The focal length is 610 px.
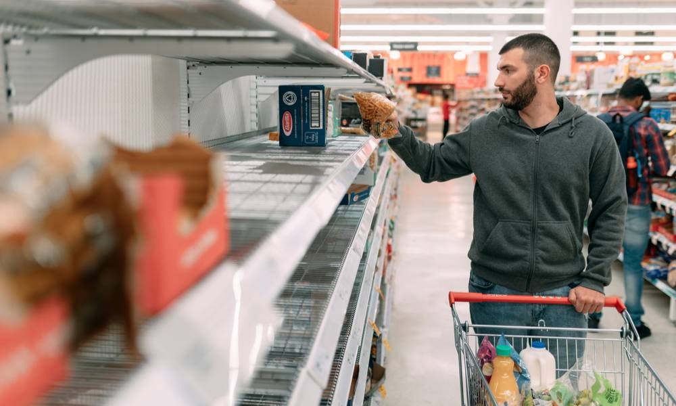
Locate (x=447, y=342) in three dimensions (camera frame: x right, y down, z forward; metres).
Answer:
(0.78, 0.99, 4.33)

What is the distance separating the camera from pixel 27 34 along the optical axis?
45.6 inches

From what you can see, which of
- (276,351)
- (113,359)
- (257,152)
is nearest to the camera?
(113,359)

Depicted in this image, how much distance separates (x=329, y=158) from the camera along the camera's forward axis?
2053 millimetres

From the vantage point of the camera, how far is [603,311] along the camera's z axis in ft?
16.1

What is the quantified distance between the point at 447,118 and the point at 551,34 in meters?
9.46

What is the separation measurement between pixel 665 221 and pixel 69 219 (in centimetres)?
588

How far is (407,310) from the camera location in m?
5.00

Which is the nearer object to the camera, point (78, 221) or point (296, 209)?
point (78, 221)

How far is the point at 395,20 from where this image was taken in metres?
18.5

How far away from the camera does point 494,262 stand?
2.53 metres

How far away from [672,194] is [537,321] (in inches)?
133

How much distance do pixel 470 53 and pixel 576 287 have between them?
21.8 metres

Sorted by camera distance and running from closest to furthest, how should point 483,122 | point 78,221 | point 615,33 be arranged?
1. point 78,221
2. point 483,122
3. point 615,33

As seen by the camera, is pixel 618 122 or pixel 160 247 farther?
pixel 618 122

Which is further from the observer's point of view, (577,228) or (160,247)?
(577,228)

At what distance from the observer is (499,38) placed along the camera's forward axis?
61.6 ft

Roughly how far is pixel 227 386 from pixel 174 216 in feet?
0.78

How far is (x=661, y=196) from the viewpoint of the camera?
516cm

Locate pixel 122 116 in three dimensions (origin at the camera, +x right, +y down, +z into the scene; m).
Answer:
(-0.57, -0.23, 1.59)

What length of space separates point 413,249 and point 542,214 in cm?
472

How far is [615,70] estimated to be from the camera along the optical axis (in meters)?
7.78

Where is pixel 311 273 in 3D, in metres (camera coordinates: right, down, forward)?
(-0.09, 0.24, 2.07)
